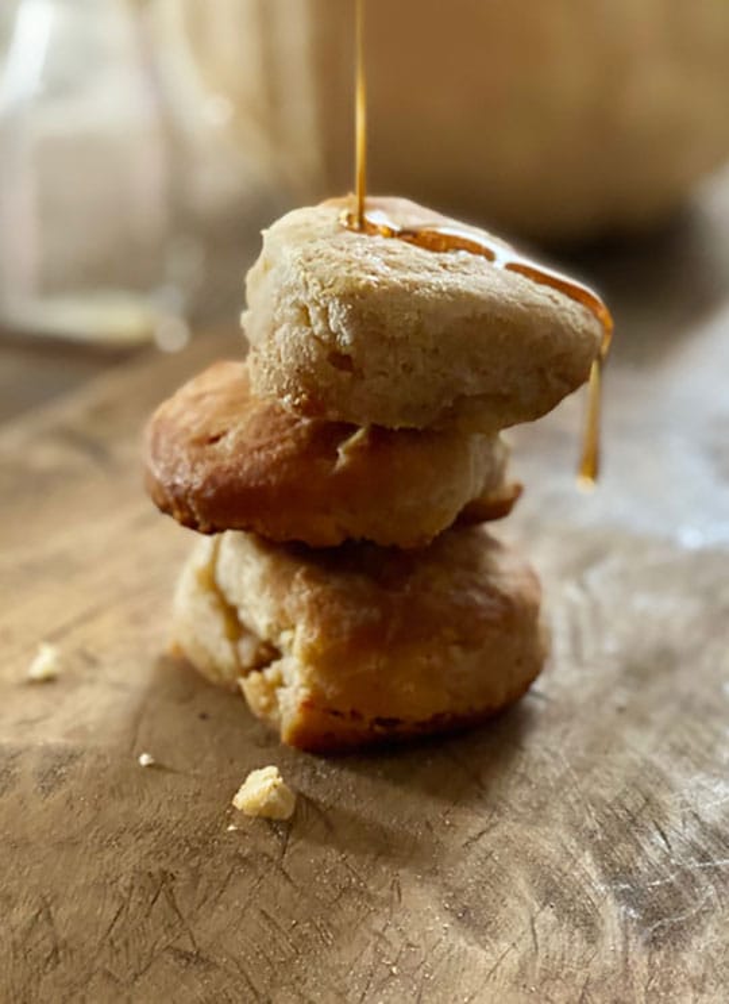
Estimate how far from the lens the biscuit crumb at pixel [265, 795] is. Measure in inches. 12.3 in
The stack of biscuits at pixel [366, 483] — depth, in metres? 0.315 m
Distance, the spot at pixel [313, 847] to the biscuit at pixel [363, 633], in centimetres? 3.9 cm
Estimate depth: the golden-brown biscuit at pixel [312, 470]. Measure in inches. 12.4 in
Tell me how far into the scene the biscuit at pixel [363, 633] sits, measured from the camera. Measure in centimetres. 32.6 cm
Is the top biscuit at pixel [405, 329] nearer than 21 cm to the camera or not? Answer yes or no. No
